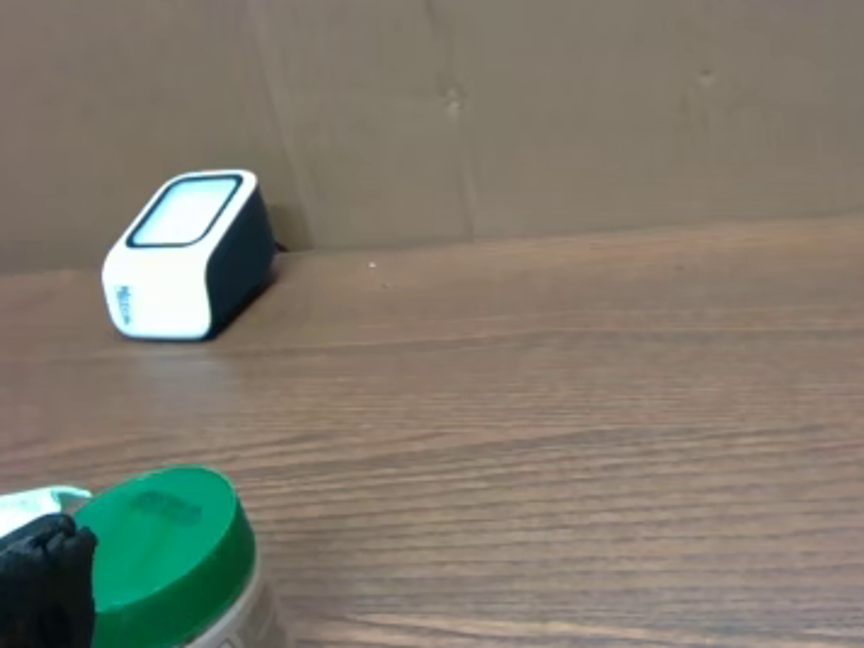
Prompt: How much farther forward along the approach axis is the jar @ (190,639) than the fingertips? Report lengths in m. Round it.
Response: 0.10 meters.

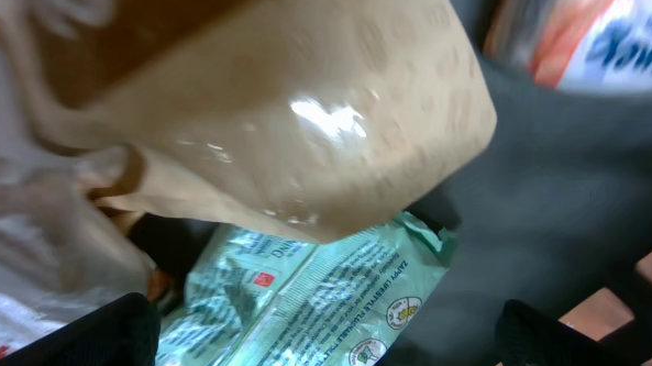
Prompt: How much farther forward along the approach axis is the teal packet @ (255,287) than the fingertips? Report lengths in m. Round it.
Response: 0.02 meters.

